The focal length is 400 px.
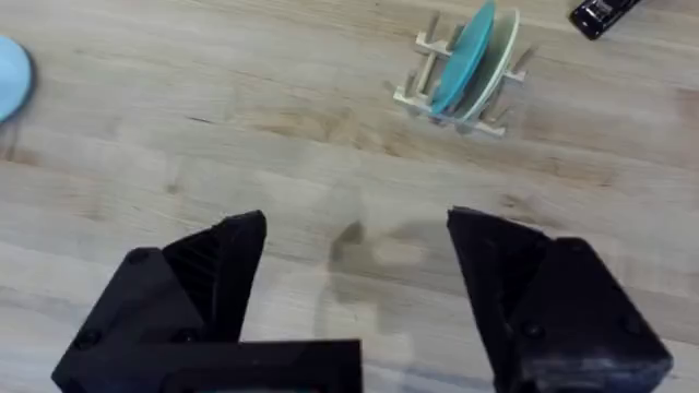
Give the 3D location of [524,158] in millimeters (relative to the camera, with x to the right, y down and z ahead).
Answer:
(188, -35, 441)

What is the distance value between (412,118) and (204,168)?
24.2 cm

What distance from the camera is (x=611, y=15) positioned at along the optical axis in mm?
439

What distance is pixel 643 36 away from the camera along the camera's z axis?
0.46 m

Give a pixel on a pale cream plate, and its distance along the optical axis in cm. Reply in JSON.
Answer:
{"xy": [501, 60], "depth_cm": 33.9}

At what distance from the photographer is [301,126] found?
45.6 centimetres

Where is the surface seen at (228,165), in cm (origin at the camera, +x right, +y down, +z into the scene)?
(-14.2, -2.9, 45.3)

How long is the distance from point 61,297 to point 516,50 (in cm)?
58.1

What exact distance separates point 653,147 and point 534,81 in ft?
0.48

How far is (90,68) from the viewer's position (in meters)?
0.48

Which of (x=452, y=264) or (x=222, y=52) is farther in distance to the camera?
(x=222, y=52)

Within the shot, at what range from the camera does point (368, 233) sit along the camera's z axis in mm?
436

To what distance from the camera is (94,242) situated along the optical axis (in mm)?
447

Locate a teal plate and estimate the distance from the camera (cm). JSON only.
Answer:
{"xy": [464, 55], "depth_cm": 36.4}

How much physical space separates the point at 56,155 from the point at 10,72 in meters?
0.12

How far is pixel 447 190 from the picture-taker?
0.44m

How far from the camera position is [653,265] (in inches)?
16.55

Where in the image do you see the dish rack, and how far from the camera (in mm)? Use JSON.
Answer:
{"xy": [423, 103], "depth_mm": 439}

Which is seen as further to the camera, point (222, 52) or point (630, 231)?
point (222, 52)
